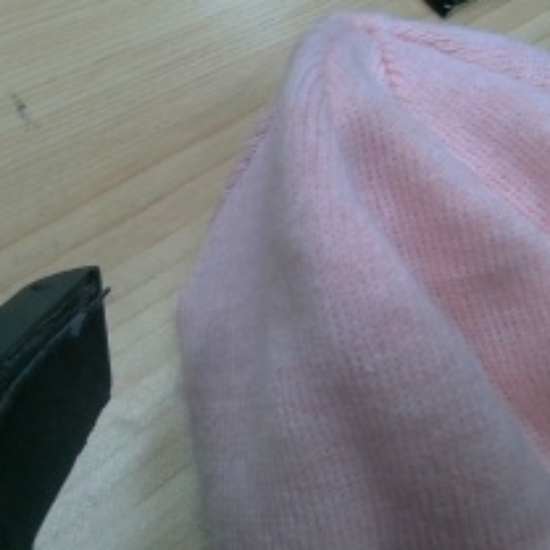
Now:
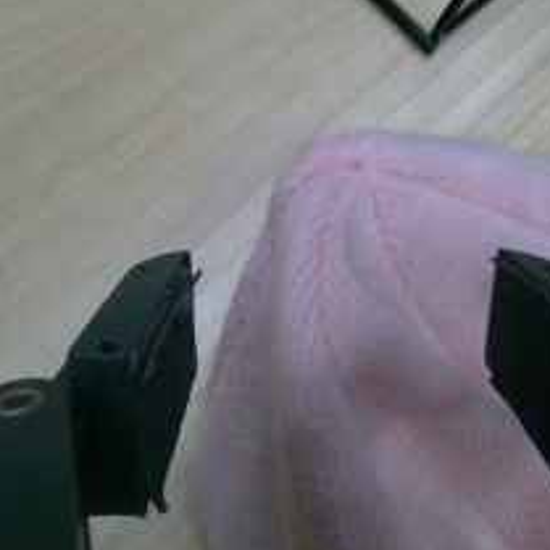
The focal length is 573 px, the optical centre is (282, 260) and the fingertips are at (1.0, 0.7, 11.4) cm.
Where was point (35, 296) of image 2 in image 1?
[63, 151]
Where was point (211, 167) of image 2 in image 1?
[240, 74]
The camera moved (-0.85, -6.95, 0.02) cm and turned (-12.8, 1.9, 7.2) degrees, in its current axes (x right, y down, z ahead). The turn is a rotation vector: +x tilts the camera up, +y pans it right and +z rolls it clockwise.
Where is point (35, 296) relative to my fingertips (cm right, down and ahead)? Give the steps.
Same point in image 1: (63, 151)
Lens distortion: small
With the camera's turn undone = (63, 151) rotated by (12.8, -1.9, -7.2) degrees = (4, 41)
Parallax in y = 41 − 296 = -255 px
Pixels from centre = 41 − 260 = -219 px
Depth = (focal length × move down − pixels from centre × move ahead) ÷ parallax = (573 × (-6.95) − (-219) × 0.02) ÷ (-255) = (-3982.35 − (-4.38)) ÷ (-255) = -3977.97 ÷ (-255) = 15.6 cm
Right of the camera = (x − centre x) × depth ÷ focal length = (35 − 282) × 15.6 ÷ 573 = -6.7 cm
Down from the camera = (y − centre y) × depth ÷ focal length = (296 − 260) × 15.6 ÷ 573 = 1.0 cm
Offset = (right, down, depth) − fingertips = (-6.7, 1.0, 15.6) − (1.0, 0.7, 11.4) = (-7.7, 0.3, 4.2) cm
Between the fingers? no
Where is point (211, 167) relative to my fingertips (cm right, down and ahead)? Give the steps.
Same point in image 1: (240, 74)
Lens distortion: small
With the camera's turn undone = (240, 74) rotated by (12.8, -1.9, -7.2) degrees = (181, -73)
Parallax in y = -73 − 167 = -240 px
Pixels from centre = -73 − 260 = -333 px
Depth = (focal length × move down − pixels from centre × move ahead) ÷ parallax = (573 × (-6.95) − (-333) × 0.02) ÷ (-240) = (-3982.35 − (-6.66)) ÷ (-240) = -3975.69 ÷ (-240) = 16.6 cm
Right of the camera = (x − centre x) × depth ÷ focal length = (211 − 282) × 16.6 ÷ 573 = -2.1 cm
Down from the camera = (y − centre y) × depth ÷ focal length = (167 − 260) × 16.6 ÷ 573 = -2.7 cm
Offset = (right, down, depth) − fingertips = (-2.1, -2.7, 16.6) − (1.0, 0.7, 11.4) = (-3.1, -3.4, 5.2) cm
Between the fingers? no
